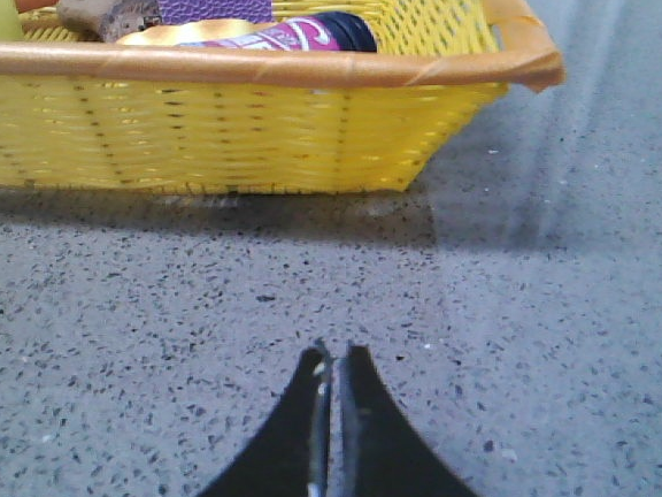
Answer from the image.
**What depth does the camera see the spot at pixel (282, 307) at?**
19 cm.

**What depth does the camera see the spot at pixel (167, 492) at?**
14 cm.

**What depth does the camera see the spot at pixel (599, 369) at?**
17 cm.

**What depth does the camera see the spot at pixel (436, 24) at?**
27 cm.

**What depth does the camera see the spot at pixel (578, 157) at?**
27 cm.

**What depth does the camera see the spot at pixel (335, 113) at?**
17 cm.

